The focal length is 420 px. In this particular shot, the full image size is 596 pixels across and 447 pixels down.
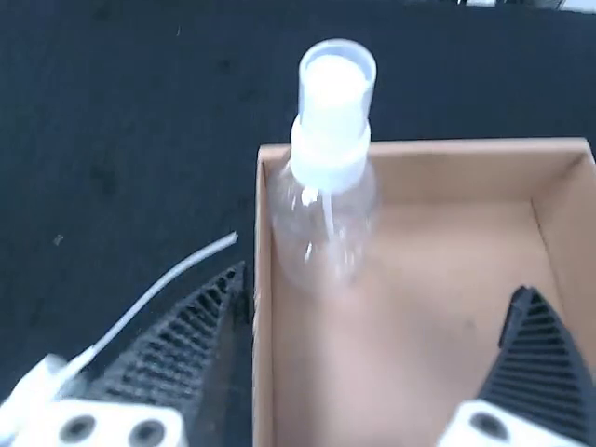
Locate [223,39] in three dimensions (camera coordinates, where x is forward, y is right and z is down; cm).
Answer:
(30.3, -4.9, -12.8)

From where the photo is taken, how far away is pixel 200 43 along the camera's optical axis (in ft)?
0.996

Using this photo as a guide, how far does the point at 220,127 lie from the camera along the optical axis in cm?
27.6

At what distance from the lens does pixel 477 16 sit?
1.007 ft

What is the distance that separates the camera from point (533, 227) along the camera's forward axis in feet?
0.814

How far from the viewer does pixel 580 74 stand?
0.899 ft

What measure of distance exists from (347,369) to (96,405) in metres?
0.163

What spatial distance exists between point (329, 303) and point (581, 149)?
0.507 feet

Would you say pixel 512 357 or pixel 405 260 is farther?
pixel 405 260

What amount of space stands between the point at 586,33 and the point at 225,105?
25.2 cm

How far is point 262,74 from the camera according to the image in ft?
0.954

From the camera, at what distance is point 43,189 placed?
26.4cm

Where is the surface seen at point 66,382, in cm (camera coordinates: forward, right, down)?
(22.1, -11.7, 8.5)

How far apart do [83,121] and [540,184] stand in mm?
287

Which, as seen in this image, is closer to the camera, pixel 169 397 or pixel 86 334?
pixel 169 397

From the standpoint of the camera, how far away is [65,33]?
31.3cm

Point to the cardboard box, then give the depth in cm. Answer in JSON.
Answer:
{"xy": [438, 178], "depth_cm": 23.7}
